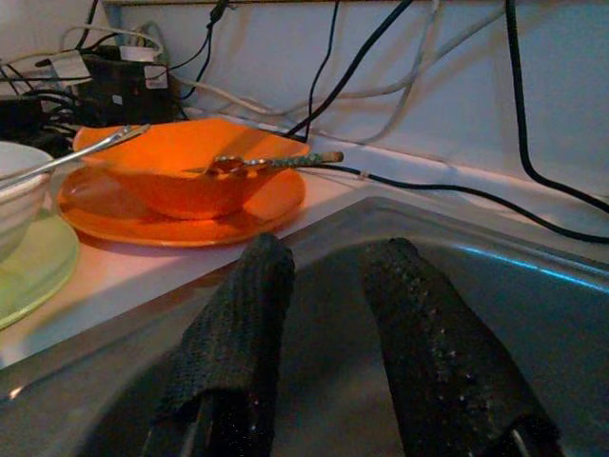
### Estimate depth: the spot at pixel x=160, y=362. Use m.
about 0.193 m

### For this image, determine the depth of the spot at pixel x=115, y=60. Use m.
about 0.616 m

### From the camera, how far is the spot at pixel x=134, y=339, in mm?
about 199 mm

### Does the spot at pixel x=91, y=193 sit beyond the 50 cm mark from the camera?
no

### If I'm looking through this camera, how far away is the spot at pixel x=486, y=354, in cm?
about 6.2 cm

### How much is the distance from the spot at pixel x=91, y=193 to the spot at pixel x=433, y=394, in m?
about 0.351 m

